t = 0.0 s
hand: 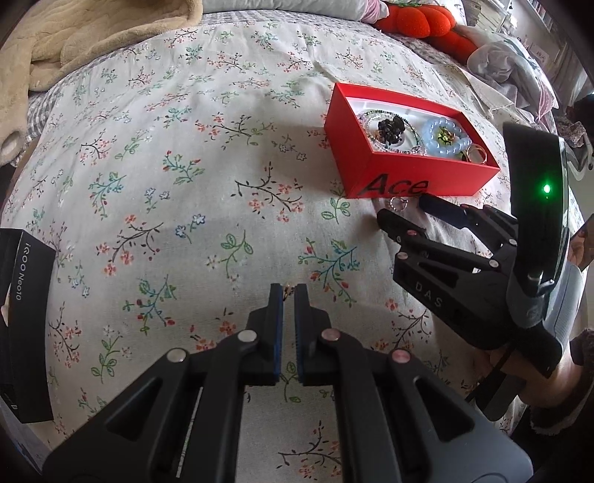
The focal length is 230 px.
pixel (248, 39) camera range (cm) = 28.4
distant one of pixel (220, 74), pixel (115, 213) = pixel (220, 74)
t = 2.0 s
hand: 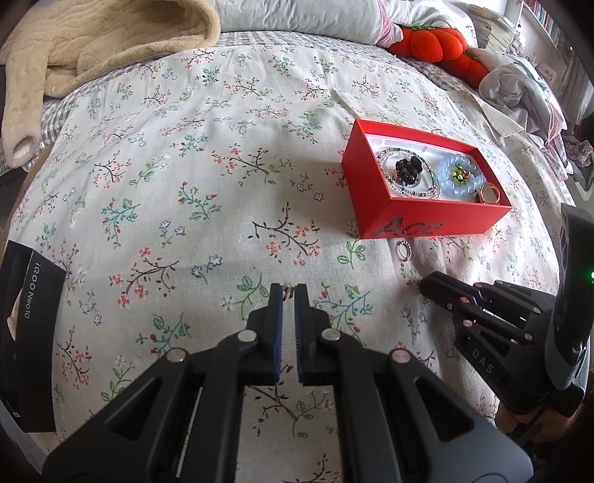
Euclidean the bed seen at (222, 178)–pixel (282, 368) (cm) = 16.8
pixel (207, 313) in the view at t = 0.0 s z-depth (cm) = 13.5
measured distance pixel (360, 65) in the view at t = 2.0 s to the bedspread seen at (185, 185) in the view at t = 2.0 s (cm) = 39.9
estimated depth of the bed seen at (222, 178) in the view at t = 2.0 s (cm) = 20.4
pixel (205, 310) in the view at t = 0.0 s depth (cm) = 13.6
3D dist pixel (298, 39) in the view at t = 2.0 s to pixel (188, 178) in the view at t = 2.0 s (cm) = 48.7
